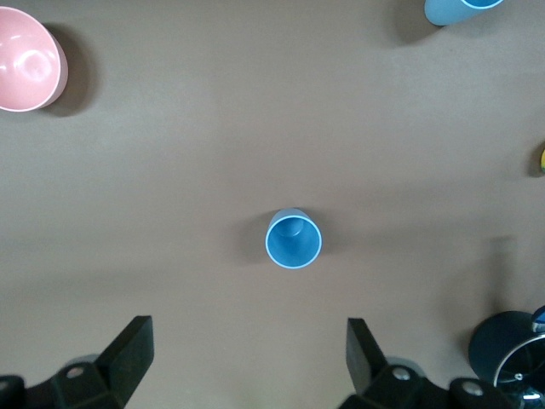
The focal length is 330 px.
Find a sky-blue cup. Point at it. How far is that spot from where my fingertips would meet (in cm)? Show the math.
Where the fingertips would meet: at (252, 325), depth ≈ 16.4 cm
Sky-blue cup: at (294, 236), depth ≈ 55.9 cm
Forward = object depth − fingertip depth = 55.9 − 16.4 = 39.5 cm
Right of the fingertips ≈ 4.4 cm
Down from the fingertips ≈ -0.8 cm
Straight-line distance = √(forward² + right² + down²) = √(39.5² + 4.4² + (-0.8)²) = 39.8 cm
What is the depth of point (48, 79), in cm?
49.6
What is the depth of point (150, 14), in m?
0.489
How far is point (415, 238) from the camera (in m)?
0.570
